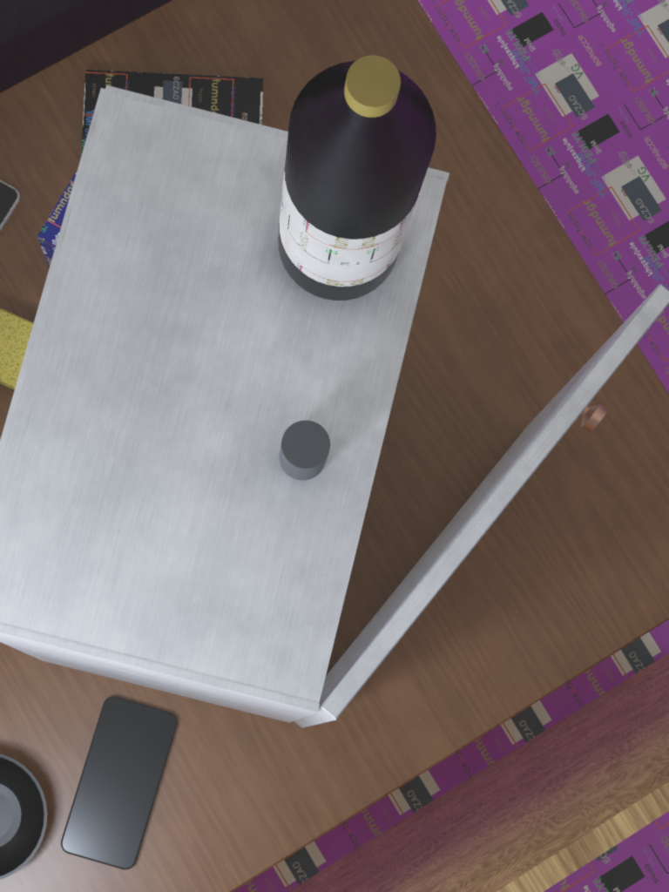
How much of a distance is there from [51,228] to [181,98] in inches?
11.65

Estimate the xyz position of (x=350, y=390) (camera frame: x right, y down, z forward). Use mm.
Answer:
(12, -40, 1246)

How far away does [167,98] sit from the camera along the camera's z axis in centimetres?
186.8

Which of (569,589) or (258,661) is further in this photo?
(569,589)

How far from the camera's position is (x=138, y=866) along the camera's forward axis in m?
1.744

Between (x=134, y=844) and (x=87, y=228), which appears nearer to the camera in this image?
(x=87, y=228)

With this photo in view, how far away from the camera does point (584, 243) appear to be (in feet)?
8.436

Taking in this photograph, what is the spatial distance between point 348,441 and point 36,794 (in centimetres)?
66.9

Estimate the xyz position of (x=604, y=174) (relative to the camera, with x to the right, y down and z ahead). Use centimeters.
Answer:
(40.1, -40.3, 259.1)

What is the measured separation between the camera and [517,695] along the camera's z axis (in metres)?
1.795

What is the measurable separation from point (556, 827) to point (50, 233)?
0.719m

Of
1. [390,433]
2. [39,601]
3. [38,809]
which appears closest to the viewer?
[39,601]

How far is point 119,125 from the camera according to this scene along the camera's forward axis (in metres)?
1.269

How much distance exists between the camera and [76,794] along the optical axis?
1744 millimetres

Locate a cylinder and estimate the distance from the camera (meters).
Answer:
(304, 449), 1.182 meters

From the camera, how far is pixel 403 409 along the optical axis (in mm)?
1839

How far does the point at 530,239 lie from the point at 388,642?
77.2 cm

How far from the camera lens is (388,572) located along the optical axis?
5.933ft
